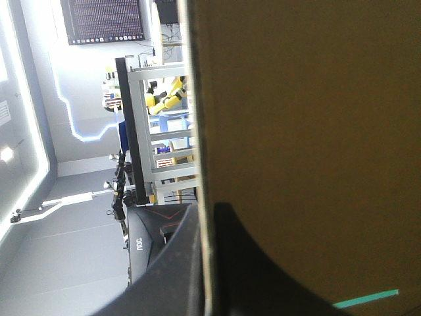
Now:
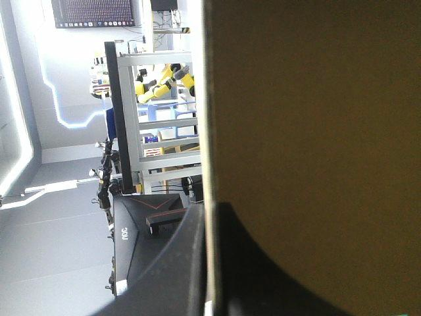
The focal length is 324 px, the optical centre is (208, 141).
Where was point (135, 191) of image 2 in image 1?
[148, 201]
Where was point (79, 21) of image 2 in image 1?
[91, 37]
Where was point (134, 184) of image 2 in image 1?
[147, 195]
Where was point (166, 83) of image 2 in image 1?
[176, 94]
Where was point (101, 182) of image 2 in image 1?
[116, 194]
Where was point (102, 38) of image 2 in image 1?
[114, 53]
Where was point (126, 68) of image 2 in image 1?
[137, 82]
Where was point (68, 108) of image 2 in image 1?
[82, 122]
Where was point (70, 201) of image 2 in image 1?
[86, 213]
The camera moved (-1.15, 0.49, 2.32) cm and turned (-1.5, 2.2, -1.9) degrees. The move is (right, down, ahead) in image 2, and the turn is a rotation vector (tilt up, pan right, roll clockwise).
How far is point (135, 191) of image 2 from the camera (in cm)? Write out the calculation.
Match in image 1: (148, 201)
Lens distortion: small
Without the rotation = (148, 201) rotated by (1.5, -2.2, 1.9) degrees = (134, 190)
Parallax in x = 134 - 135 = -1 px, too small to triangulate
Depth by eye ≈ 195.3 cm
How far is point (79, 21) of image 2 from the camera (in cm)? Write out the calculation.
Match in image 1: (91, 37)
Lens distortion: small
Without the rotation = (91, 37) rotated by (1.5, -2.2, 1.9) degrees = (79, 22)
Parallax in y = 22 - 21 = 1 px, too small to triangulate
Depth by eye ≈ 518.4 cm
